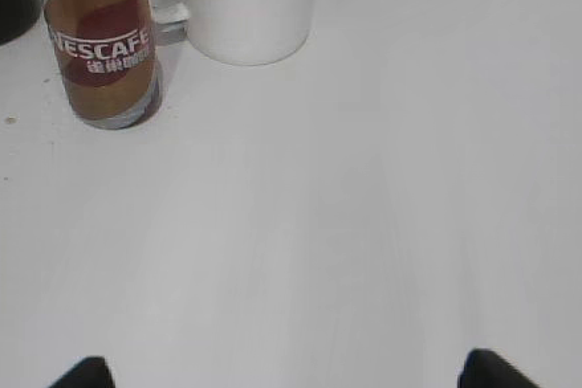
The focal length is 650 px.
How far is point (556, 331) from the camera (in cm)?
31.8
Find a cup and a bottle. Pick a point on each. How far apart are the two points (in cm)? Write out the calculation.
Cup: pixel (244, 20), depth ≈ 39.7 cm
Bottle: pixel (97, 13), depth ≈ 33.1 cm
Offset in the image plane ≈ 7.2 cm
Depth offset = 39.7 - 33.1 = 6.6 cm
Straight-line distance = √(offset in the image plane² + depth offset²) = √(7.2² + 6.6²) = 9.8 cm
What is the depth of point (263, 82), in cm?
41.6
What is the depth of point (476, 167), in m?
0.380
